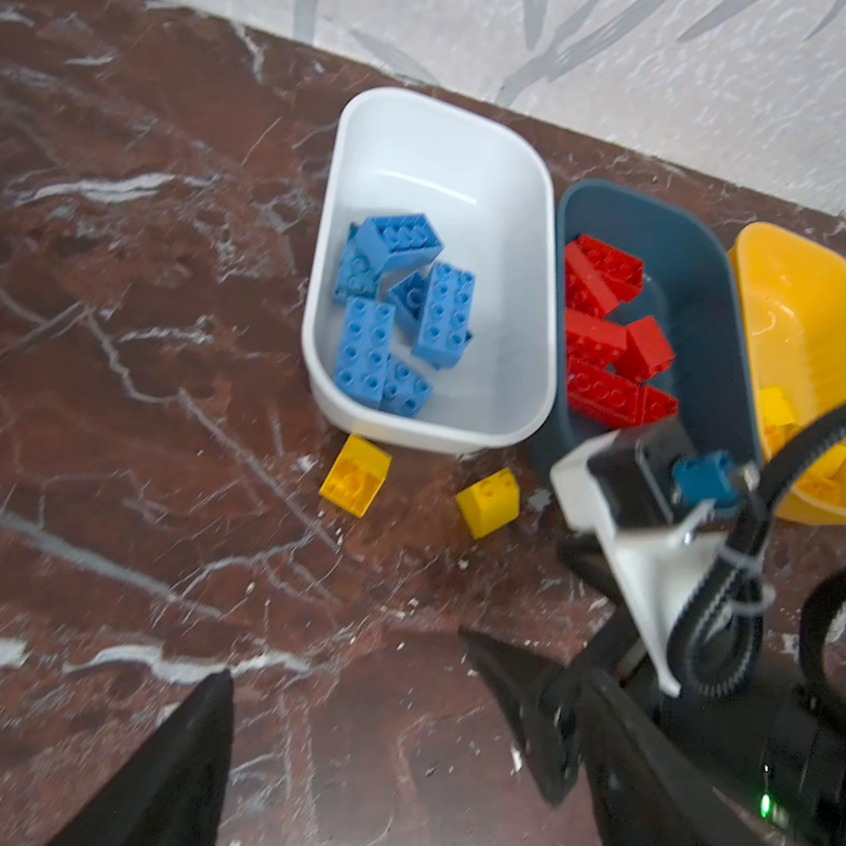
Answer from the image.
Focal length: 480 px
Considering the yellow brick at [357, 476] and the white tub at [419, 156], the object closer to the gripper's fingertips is the yellow brick.
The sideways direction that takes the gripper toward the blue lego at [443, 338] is right.
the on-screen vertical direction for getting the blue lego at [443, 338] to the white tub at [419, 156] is up
